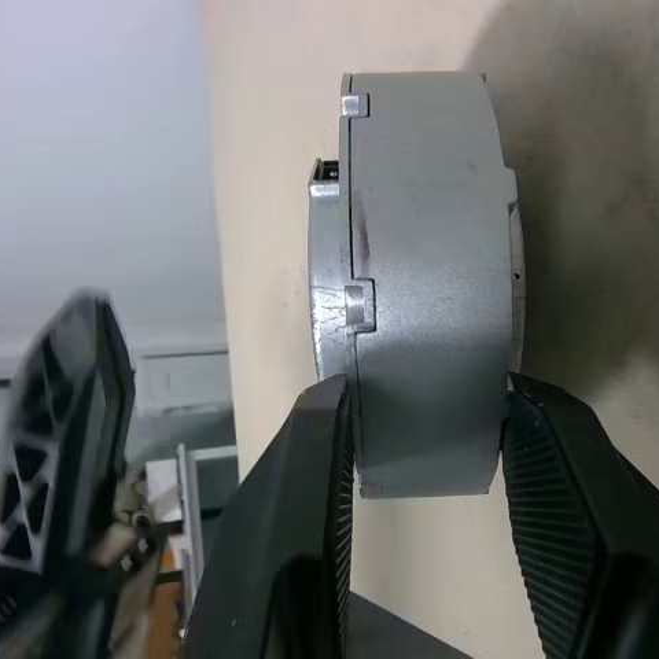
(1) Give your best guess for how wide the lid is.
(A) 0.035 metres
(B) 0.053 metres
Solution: (A)
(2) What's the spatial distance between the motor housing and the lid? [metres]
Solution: 0.017 metres.
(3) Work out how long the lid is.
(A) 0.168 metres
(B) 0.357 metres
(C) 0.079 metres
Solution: (C)
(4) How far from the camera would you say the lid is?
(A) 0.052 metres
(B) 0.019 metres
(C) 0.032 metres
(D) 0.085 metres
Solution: (D)
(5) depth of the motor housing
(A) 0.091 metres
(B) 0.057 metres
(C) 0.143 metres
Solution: (A)
